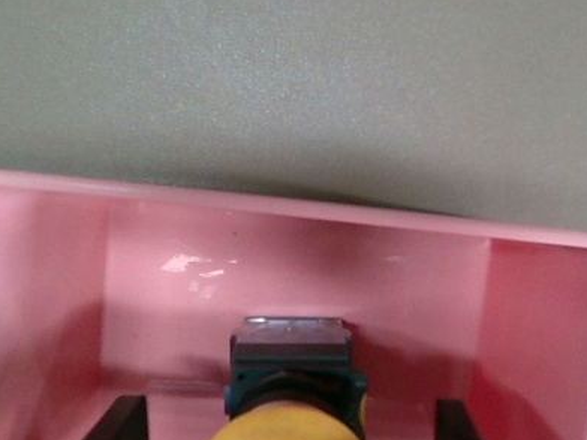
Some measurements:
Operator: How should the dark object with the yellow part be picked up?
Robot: Gently, gripping its dark sides.
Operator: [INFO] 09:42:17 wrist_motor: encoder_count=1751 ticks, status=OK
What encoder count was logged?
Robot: The logged encoder count was 1751 ticks.
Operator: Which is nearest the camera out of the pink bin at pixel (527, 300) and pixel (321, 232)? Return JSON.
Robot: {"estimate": "pink bin at pixel (527, 300)"}
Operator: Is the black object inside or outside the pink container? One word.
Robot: Inside
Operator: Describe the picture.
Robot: A robot's wrist camera looks down at a container on a grey surface, with a dark object that has a rounded yellow part and two dark gripper tips at the bottom edge.
